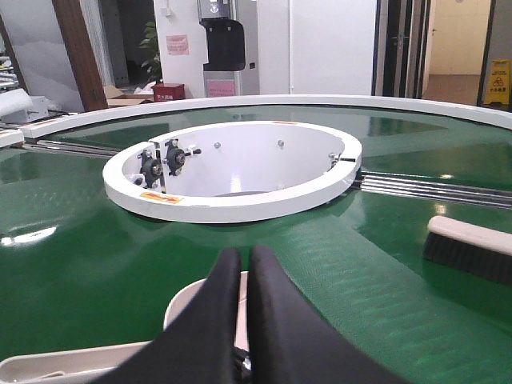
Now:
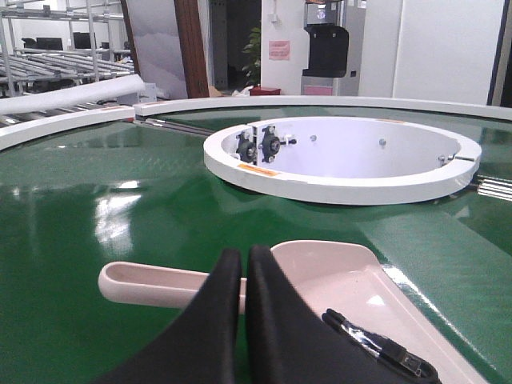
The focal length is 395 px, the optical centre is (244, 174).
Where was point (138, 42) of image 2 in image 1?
[18, 51]
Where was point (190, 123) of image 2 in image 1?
[88, 141]
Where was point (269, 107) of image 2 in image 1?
[171, 113]
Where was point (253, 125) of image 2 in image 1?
[154, 140]
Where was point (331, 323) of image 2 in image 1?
[235, 363]
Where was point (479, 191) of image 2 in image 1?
[362, 188]
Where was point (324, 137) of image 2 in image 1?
[227, 143]
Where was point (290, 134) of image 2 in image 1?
[194, 144]
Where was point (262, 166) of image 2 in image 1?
[169, 182]
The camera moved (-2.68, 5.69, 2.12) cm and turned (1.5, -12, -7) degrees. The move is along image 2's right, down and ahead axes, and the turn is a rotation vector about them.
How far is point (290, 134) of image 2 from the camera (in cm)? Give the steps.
Same point in image 1: (194, 144)
Lens distortion: small
With the camera's turn undone = (194, 144) rotated by (-1.5, 12, 7) degrees = (280, 154)
Shift in y = 154 - 134 = 20 px
Pixels from centre = 154 - 174 = -20 px
Depth = (focal length * move down - pixels from centre * move ahead) / shift = (395 * 5.69 - (-20) * 2.12) / 20 = (2247.55 - (-42.4)) / 20 = 2289.95 / 20 = 114.5 cm
